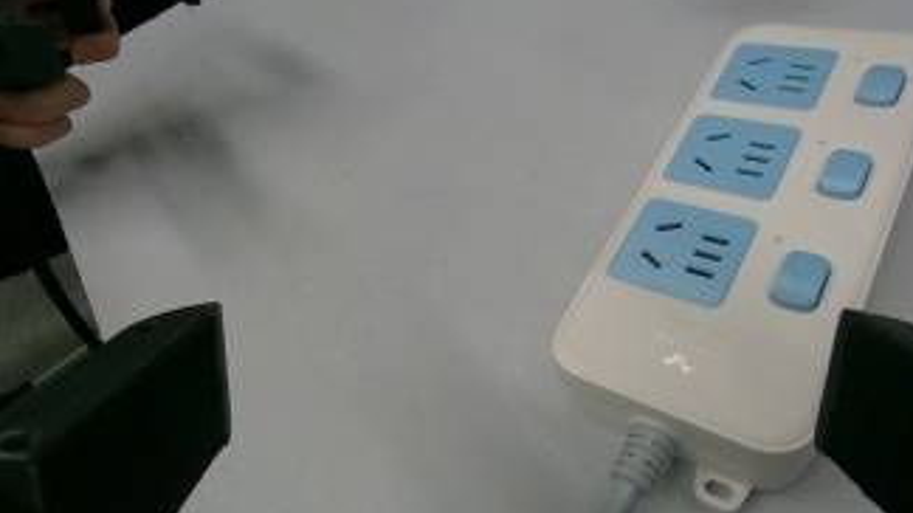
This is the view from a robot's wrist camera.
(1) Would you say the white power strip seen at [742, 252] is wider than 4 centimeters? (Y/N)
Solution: Y
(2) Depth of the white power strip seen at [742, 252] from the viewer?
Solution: ~173 millimeters
